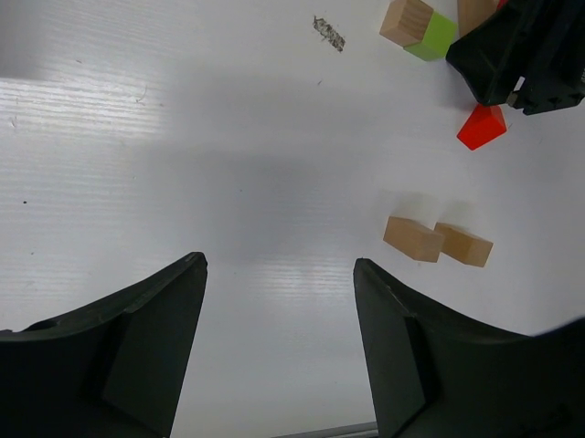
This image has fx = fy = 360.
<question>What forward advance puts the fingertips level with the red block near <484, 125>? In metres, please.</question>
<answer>0.188 m</answer>
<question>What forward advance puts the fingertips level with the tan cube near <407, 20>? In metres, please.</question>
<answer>0.201 m</answer>
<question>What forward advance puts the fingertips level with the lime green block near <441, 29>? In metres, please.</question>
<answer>0.206 m</answer>
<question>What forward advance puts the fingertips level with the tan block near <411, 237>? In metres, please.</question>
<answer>0.100 m</answer>
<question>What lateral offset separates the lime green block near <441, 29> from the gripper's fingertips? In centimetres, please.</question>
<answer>right: 11.9 cm</answer>
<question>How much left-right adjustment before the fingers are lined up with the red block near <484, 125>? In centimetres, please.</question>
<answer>right: 17.6 cm</answer>
